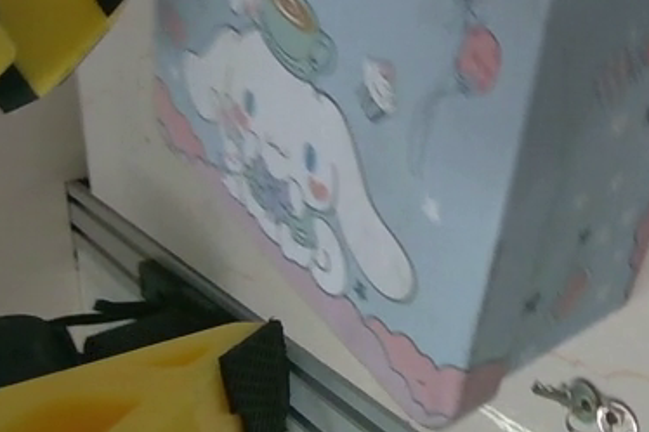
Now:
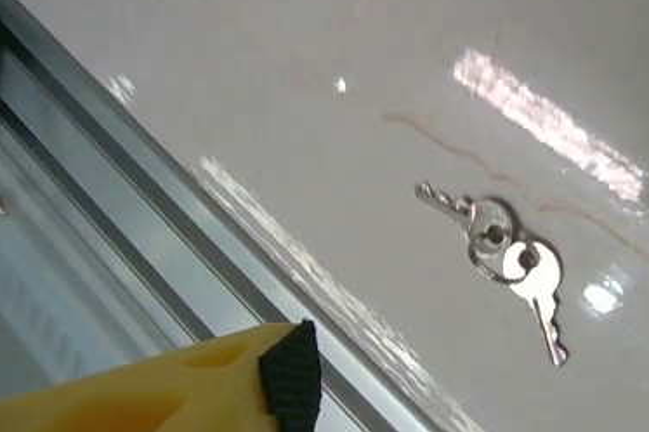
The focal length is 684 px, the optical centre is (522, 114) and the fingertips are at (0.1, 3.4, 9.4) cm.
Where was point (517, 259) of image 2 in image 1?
[604, 419]
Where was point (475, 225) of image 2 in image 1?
[572, 402]
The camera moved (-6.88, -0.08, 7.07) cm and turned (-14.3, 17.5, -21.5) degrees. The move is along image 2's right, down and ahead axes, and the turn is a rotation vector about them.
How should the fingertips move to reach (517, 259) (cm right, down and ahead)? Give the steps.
Same point in image 1: (604, 419)
Lens distortion: small
Without the rotation = (604, 419) rotated by (14.3, -17.5, 21.5) degrees = (316, 210)
Disparity in x = 316 − 517 = -201 px
Pixels from centre = 316 − 522 = -206 px
Depth = (focal length × move right − pixels from centre × move ahead) ÷ disparity = (684 × (-6.88) − (-206) × 7.07) ÷ (-201) = (-4705.92 − (-1456.42)) ÷ (-201) = -3249.5 ÷ (-201) = 16.2 cm
Right of the camera = (x − centre x) × depth ÷ focal length = (517 − 522) × 16.2 ÷ 684 = -0.1 cm
Down from the camera = (y − centre y) × depth ÷ focal length = (259 − 114) × 16.2 ÷ 684 = 3.4 cm
From the fingertips = (right, down, depth) − fingertips = (-0.1, 3.4, 16.2) − (0.1, 3.4, 9.4) = (-0.2, 0.0, 6.8) cm
Between the fingers? no
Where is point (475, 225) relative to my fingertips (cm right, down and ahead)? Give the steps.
Same point in image 1: (572, 402)
Lens distortion: small
Without the rotation = (572, 402) rotated by (14.3, -17.5, 21.5) degrees = (291, 187)
Disparity in x = 291 − 475 = -184 px
Pixels from centre = 291 − 522 = -231 px
Depth = (focal length × move right − pixels from centre × move ahead) ÷ disparity = (684 × (-6.88) − (-231) × 7.07) ÷ (-184) = (-4705.92 − (-1633.17)) ÷ (-184) = -3072.75 ÷ (-184) = 16.7 cm
Right of the camera = (x − centre x) × depth ÷ focal length = (475 − 522) × 16.7 ÷ 684 = -1.1 cm
Down from the camera = (y − centre y) × depth ÷ focal length = (225 − 114) × 16.7 ÷ 684 = 2.7 cm
From the fingertips = (right, down, depth) − fingertips = (-1.1, 2.7, 16.7) − (0.1, 3.4, 9.4) = (-1.2, -0.7, 7.3) cm
Between the fingers? no
